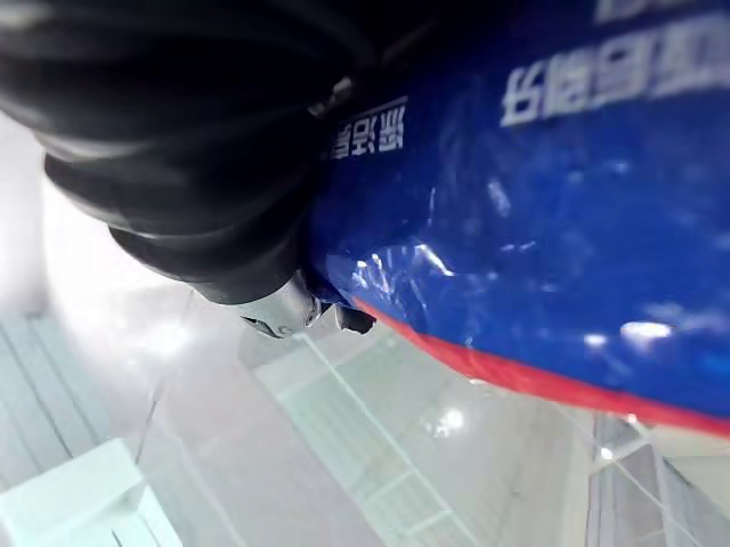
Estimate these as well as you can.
viewer distance to the spot at (404, 199) = 6 cm
the spot at (259, 315) depth from viewpoint = 10 cm
nearer item, the spot at (622, 161) vs the spot at (359, 158) = the spot at (622, 161)
distance from camera to the spot at (245, 203) = 6 cm
distance the spot at (259, 315) to the spot at (404, 199) = 6 cm
range to the spot at (260, 262) = 8 cm
the spot at (300, 299) range from camera = 10 cm
